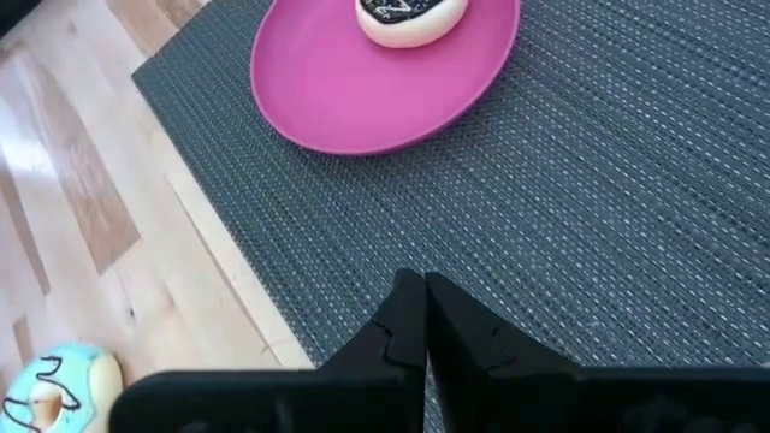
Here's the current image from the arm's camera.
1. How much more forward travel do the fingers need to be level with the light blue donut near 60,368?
109 millimeters
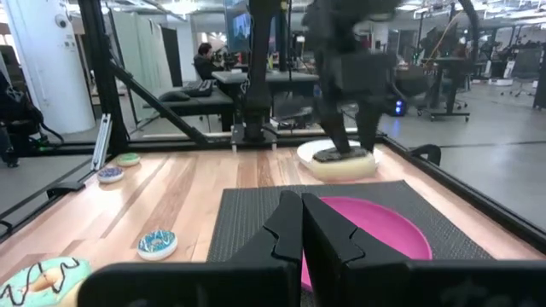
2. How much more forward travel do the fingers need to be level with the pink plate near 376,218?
248 millimeters
